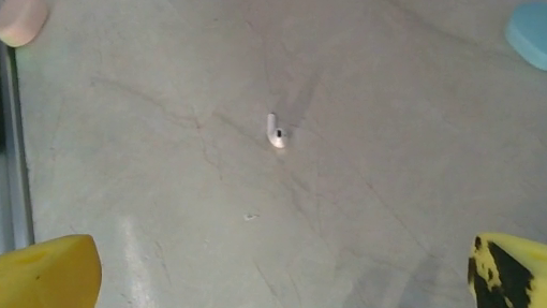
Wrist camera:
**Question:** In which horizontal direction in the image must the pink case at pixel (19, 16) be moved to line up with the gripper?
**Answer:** Right

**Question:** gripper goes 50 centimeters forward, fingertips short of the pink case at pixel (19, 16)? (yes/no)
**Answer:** No

